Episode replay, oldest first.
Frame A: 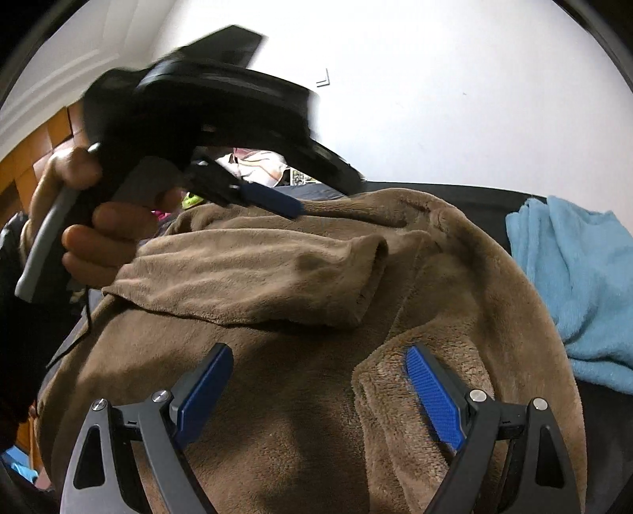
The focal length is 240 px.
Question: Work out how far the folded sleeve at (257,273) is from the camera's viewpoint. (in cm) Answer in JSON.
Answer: {"estimate_cm": 23.4}

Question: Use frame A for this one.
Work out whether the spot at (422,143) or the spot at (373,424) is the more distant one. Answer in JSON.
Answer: {"estimate": "spot at (422,143)"}

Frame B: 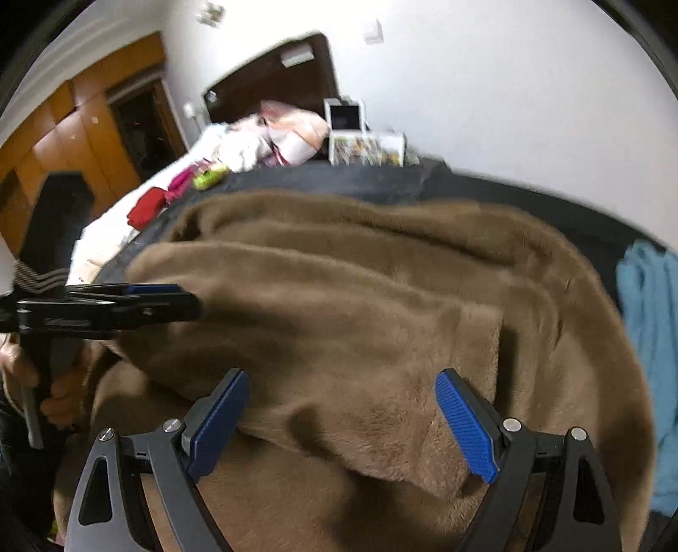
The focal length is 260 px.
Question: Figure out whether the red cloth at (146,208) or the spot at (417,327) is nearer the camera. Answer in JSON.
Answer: {"estimate": "spot at (417,327)"}

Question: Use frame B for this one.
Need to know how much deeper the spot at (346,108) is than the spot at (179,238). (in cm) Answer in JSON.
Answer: {"estimate_cm": 45.4}

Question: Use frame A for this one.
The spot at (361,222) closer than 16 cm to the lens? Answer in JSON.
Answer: {"estimate": false}

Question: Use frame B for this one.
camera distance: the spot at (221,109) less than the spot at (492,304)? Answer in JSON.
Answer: {"estimate": false}

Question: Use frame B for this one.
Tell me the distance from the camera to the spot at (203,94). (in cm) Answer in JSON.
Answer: {"estimate_cm": 155.3}

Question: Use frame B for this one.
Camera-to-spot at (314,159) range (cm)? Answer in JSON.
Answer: {"estimate_cm": 95.1}

